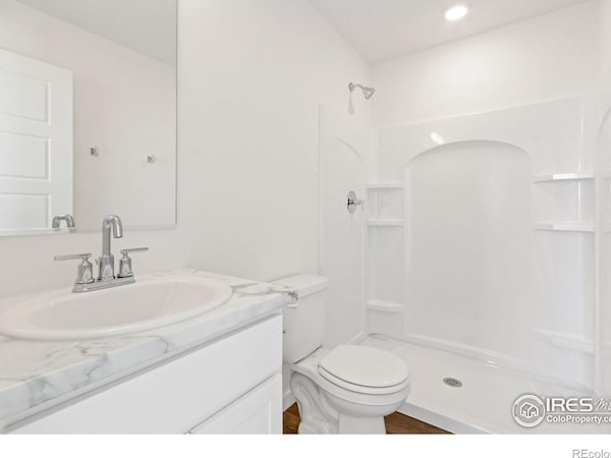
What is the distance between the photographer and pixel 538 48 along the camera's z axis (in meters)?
1.86

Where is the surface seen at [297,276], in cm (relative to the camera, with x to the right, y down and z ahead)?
(-4, 27, 166)

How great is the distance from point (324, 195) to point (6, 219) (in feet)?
4.83

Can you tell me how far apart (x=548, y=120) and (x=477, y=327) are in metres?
1.44

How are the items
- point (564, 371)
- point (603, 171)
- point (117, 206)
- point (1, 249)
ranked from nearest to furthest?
point (1, 249), point (117, 206), point (603, 171), point (564, 371)

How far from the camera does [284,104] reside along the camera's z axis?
163 centimetres

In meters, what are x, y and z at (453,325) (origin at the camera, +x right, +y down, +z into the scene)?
(1.12, 0.72, 2.20)

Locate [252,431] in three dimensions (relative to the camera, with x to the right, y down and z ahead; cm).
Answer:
(-14, 53, 77)

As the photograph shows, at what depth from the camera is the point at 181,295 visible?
932 mm

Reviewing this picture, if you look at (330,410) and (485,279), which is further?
(485,279)

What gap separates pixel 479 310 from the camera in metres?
2.10

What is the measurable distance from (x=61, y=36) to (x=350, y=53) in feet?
6.19

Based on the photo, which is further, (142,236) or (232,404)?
(142,236)

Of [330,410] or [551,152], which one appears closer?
[330,410]

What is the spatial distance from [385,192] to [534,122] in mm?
1057

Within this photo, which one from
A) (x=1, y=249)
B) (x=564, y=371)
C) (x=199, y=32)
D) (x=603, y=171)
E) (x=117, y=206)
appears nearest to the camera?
(x=1, y=249)

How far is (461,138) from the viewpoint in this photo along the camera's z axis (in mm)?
2074

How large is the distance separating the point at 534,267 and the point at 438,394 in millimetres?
1022

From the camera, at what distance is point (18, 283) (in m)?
0.80

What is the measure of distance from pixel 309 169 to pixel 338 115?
0.54 m

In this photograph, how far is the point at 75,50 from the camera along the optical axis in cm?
90

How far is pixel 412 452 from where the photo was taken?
2.05ft

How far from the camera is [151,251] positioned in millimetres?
1073
